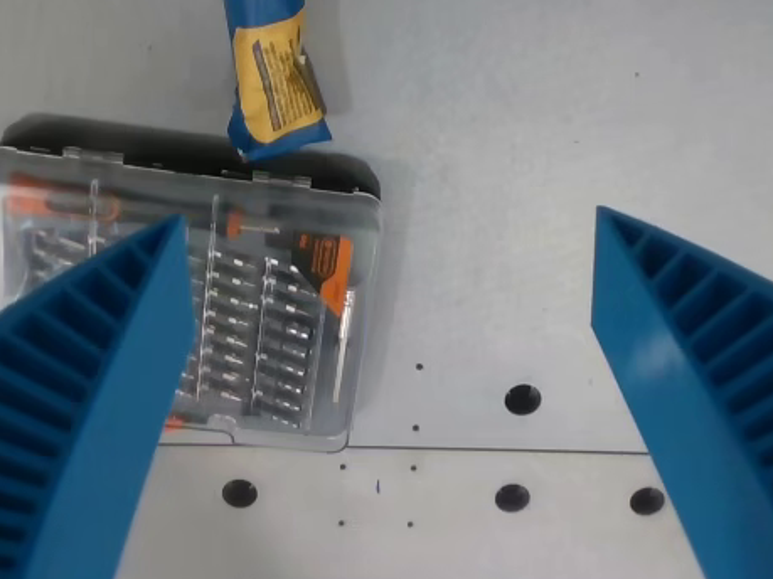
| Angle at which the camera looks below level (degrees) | 62° |
